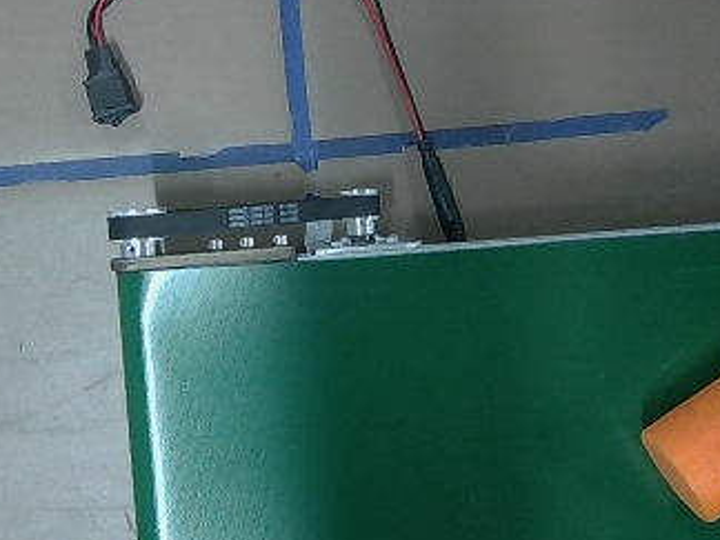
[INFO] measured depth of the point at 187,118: 0.514 m.
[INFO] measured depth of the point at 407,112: 0.519 m.
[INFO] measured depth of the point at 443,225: 0.526 m.
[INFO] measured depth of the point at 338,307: 0.452 m.
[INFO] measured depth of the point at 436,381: 0.458 m.
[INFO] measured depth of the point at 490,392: 0.460 m.
